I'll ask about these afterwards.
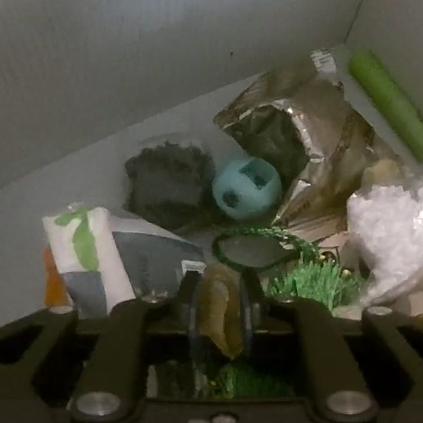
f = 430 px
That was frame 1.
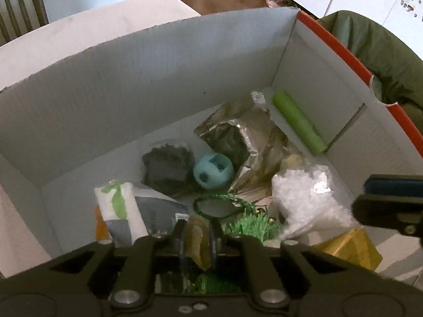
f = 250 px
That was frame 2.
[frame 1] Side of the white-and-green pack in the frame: left.
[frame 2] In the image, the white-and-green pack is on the left.
